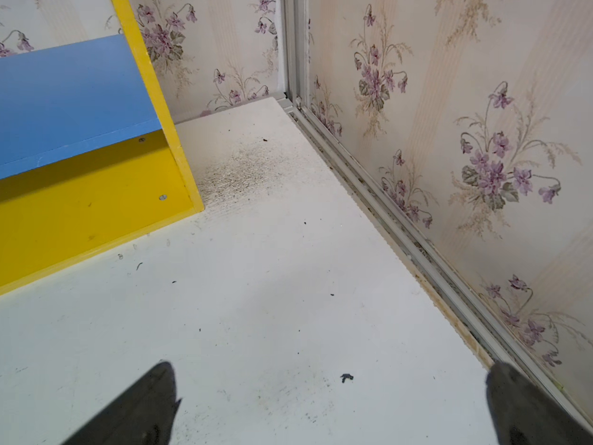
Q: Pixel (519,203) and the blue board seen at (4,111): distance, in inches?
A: 20.9
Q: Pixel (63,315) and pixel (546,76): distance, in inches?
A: 20.4
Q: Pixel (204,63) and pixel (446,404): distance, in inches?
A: 22.7
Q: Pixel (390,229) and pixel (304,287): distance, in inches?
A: 5.9
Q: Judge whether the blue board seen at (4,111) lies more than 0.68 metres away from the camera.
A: no
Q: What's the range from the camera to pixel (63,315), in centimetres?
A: 37.5
